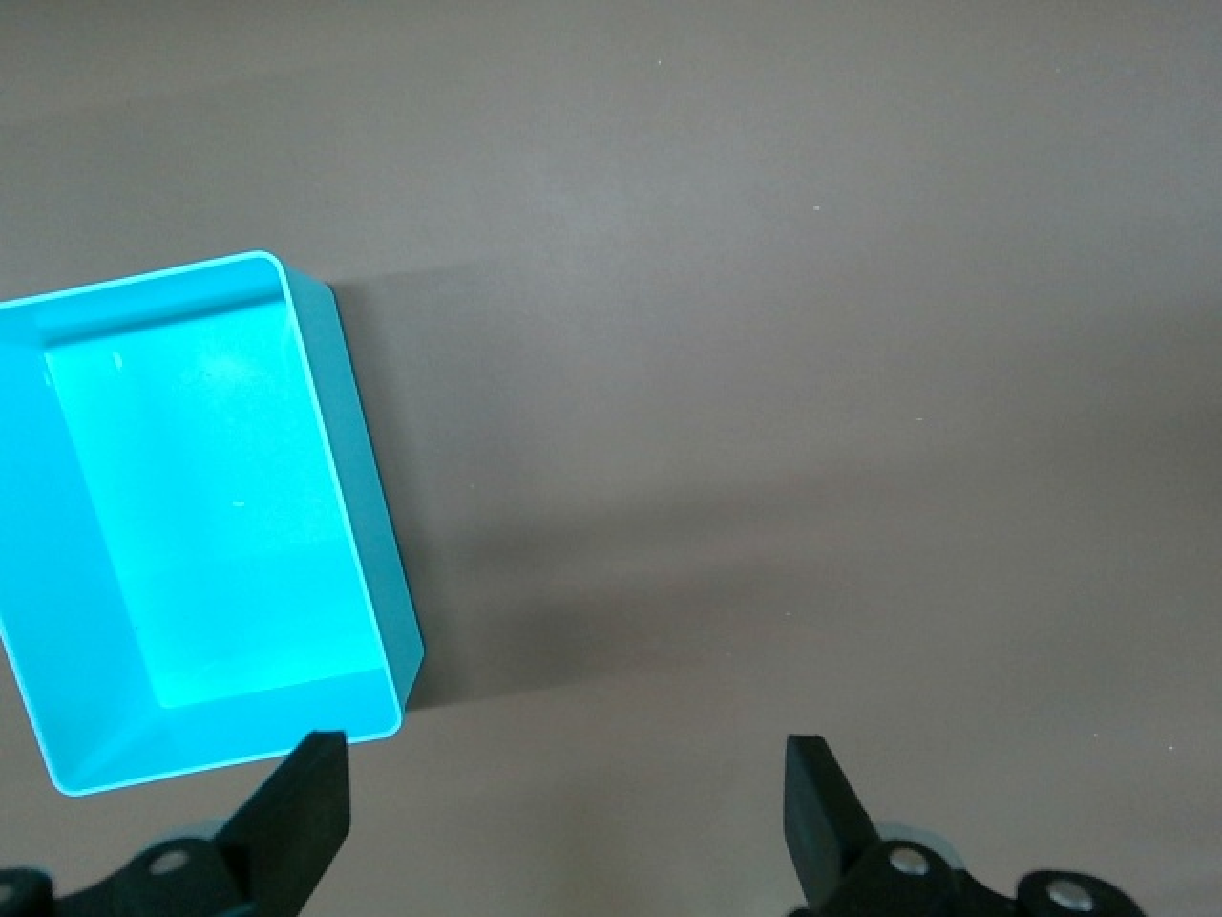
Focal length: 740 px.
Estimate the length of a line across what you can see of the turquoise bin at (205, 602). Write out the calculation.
Actual size ~ 32.8 cm
Opposite edges: (136, 277), (236, 762)
Size in the image = sqrt((236 - 136)**2 + (762 - 277)**2) = 495 px
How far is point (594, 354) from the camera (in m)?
0.543
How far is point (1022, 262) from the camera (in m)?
0.534
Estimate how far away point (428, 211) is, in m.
0.523
